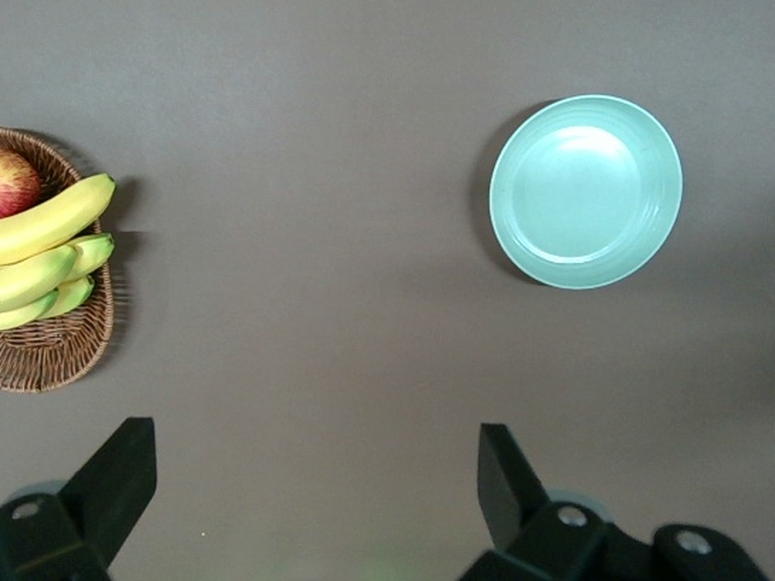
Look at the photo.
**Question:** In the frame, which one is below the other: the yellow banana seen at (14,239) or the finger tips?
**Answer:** The finger tips.

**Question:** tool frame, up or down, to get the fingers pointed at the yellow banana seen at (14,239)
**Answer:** Up.

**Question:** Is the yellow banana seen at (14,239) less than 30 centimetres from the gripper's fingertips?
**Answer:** Nope.

